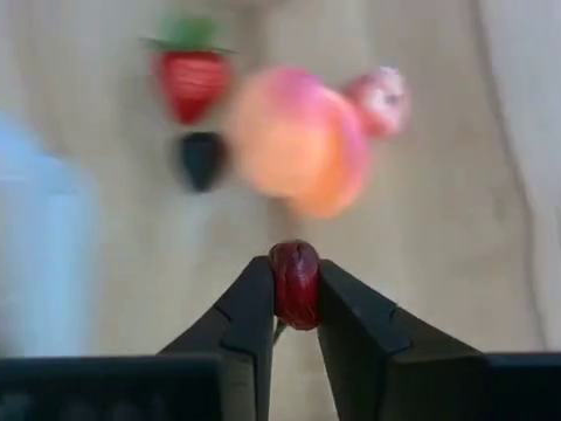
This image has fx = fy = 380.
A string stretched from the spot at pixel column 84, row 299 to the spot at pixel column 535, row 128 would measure 9.6in.
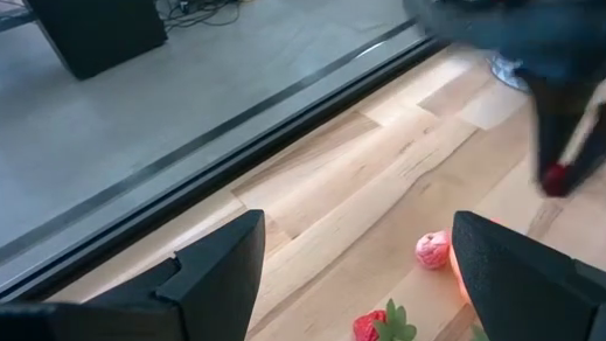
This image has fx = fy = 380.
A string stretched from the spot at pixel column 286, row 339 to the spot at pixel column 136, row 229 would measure 6.8in.
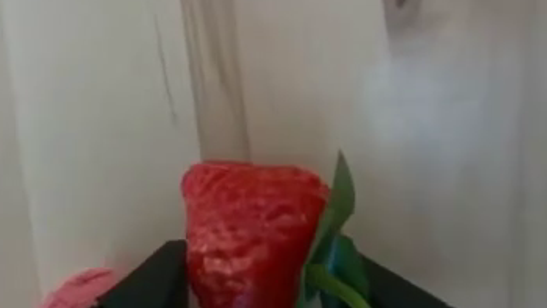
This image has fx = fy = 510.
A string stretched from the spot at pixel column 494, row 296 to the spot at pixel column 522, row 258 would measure 0.4in.
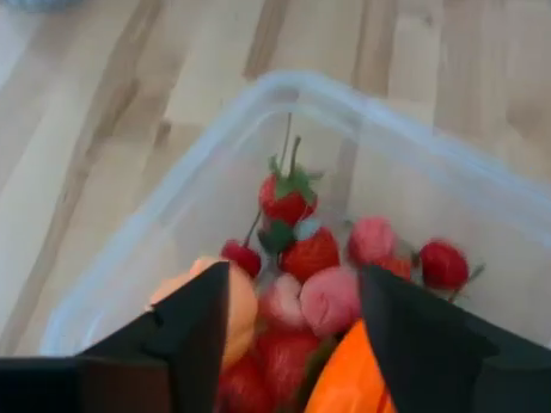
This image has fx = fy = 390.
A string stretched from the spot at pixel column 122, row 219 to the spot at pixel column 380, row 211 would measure 6.2in.
